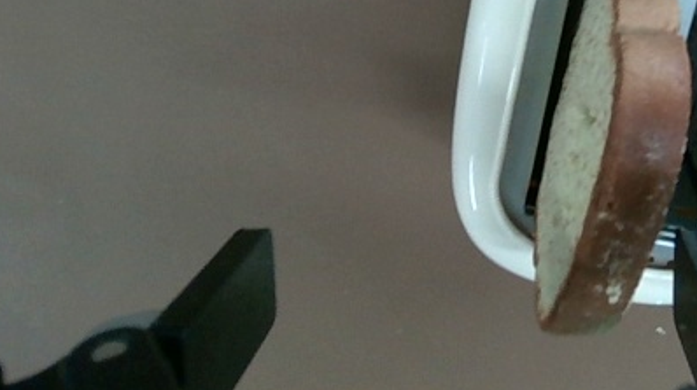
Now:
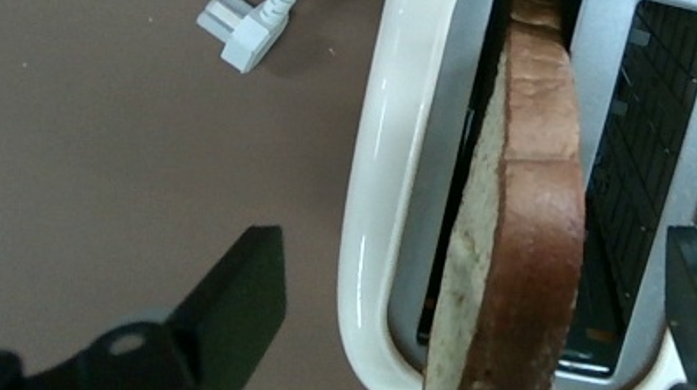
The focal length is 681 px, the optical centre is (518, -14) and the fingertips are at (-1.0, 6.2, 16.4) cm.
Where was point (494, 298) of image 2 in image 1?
[615, 142]
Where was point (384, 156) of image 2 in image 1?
[493, 48]
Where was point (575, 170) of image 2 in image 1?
[679, 41]
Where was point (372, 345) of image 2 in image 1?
[487, 216]
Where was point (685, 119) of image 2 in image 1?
out of view
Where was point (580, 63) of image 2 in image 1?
out of view
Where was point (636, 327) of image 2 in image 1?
out of view
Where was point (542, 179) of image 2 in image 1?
[652, 46]
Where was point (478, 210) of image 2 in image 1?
[589, 83]
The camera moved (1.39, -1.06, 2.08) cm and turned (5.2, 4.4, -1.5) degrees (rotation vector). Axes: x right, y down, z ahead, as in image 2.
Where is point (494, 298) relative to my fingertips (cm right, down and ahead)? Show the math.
Same point in image 1: (615, 142)
Lens distortion: small
Corrected for the turn = (615, 142) rotated by (-5.2, -4.4, 1.5) degrees = (559, 209)
Disparity in y = 209 - 298 = -89 px
Pixels from centre = 209 - (-14) = 223 px
Depth = (focal length * move down - pixels from centre * move ahead) / disparity = (681 * (-1.06) - 223 * 2.08) / (-89) = (-721.86 - 463.84) / (-89) = -1185.7 / (-89) = 13.3 cm
Right of the camera = (x - centre x) * depth / focal length = (494 - 518) * 13.3 / 681 = -0.5 cm
Down from the camera = (y - centre y) * depth / focal length = (298 - (-14)) * 13.3 / 681 = 6.1 cm
Offset = (right, down, depth) - fingertips = (-0.5, 6.1, 13.3) - (-1.0, 6.2, 16.4) = (0.5, -0.1, -3.1) cm
Between the fingers? maybe
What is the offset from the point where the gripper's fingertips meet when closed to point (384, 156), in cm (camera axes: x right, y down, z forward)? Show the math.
Same point in image 1: (493, 48)
Lens distortion: small
Corrected for the turn = (493, 48) rotated by (-5.2, -4.4, 1.5) degrees = (437, 110)
Disparity in x = 437 - 384 = 53 px
Pixels from centre = 437 - 518 = -81 px
Depth = (focal length * move right - pixels from centre * move ahead) / disparity = (681 * 1.39 - (-81) * 2.08) / 53 = (946.59 - (-168.48)) / 53 = 1115.07 / 53 = 21.0 cm
Right of the camera = (x - centre x) * depth / focal length = (384 - 518) * 21.0 / 681 = -4.1 cm
Down from the camera = (y - centre y) * depth / focal length = (156 - (-14)) * 21.0 / 681 = 5.2 cm
Offset = (right, down, depth) - fingertips = (-4.1, 5.2, 21.0) - (-1.0, 6.2, 16.4) = (-3.1, -1.0, 4.6) cm
Between the fingers? no
